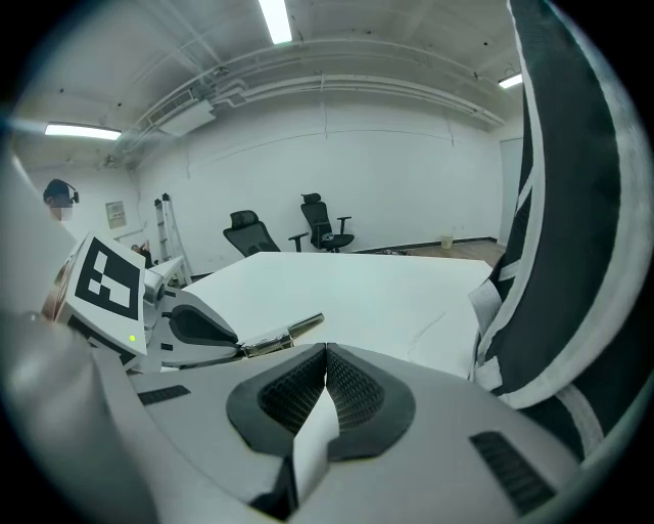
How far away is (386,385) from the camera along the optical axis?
0.181ft

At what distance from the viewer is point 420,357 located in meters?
0.15

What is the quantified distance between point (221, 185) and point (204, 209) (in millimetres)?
549

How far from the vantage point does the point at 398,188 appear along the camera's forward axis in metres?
2.40

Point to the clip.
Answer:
[279,333]

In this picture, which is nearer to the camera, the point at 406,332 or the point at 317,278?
the point at 406,332

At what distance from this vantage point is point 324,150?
6.938 ft

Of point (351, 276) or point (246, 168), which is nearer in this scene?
point (351, 276)

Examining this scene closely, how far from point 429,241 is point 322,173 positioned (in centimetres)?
244.0

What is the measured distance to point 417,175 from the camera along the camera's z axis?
231.5 cm

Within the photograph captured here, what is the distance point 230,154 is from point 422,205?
3552 millimetres

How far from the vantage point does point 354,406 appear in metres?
0.07

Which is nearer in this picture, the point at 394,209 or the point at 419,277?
the point at 419,277

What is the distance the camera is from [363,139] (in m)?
2.07

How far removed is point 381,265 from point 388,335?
24.9 centimetres

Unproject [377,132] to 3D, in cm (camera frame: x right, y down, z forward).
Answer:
(82.7, -225.6, 202.5)

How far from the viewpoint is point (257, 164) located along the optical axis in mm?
2107

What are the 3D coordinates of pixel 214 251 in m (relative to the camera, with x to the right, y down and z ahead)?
(-2.220, -0.306, 2.578)
